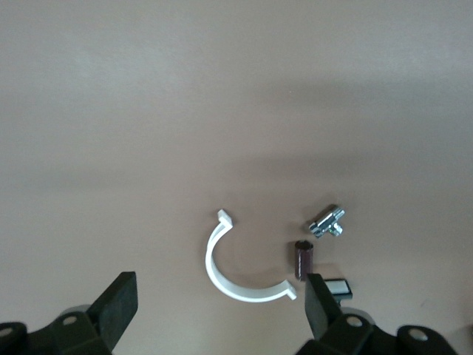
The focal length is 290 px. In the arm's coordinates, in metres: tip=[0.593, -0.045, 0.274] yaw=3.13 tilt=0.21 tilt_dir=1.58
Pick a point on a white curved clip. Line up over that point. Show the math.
White curved clip: pixel (242, 293)
Where the gripper would land: (230, 167)
Offset right in the image: about 0.015 m
Offset up in the image: about -0.221 m
Image right, in the arm's axes = (cos(yaw), sin(yaw)) = (cos(3.13), sin(3.13)) = (-1.000, 0.012)
Image up, in the arm's axes = (-sin(yaw), cos(yaw)) = (-0.012, -1.000)
Move = offset right * image right + offset up * image up = 0.015 * (-1.000, 0.012) + (-0.221) * (-0.012, -1.000) = (-0.012, 0.221) m
Goal = tip + move = (0.593, -0.045) + (-0.012, 0.221) = (0.581, 0.176) m
Length of the move = sqrt((-0.012)^2 + 0.221^2) = 0.221 m
Lined up already (within 0.02 m)? 0.221 >= 0.02, so no
